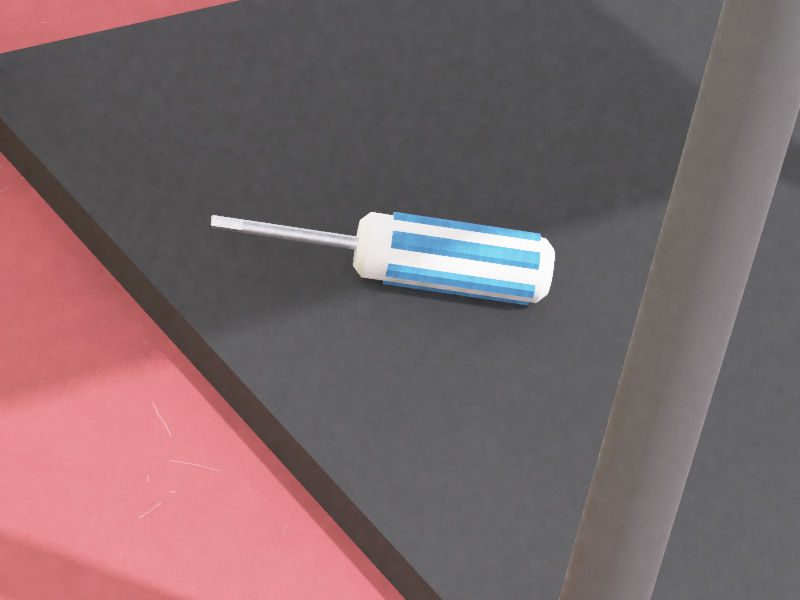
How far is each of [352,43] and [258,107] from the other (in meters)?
0.059

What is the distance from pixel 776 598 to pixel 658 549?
0.117 metres

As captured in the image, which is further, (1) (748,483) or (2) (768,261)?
(2) (768,261)

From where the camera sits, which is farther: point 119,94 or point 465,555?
point 119,94

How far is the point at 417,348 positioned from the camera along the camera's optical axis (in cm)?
83.0

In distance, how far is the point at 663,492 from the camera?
0.646m

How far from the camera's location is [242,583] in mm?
753

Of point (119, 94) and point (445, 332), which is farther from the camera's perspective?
point (119, 94)

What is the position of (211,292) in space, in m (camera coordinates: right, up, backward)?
(-0.058, 0.002, -0.835)

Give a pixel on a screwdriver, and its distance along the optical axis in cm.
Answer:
(433, 254), 84.1 cm

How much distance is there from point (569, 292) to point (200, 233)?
120 mm

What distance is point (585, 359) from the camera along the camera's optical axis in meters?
0.840

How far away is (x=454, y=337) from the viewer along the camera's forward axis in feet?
2.748

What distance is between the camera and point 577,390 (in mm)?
827

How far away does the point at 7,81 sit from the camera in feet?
2.981

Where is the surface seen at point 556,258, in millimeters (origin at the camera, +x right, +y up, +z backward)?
(51, 14, -880)

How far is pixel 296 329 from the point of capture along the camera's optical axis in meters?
0.828

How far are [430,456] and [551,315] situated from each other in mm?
86
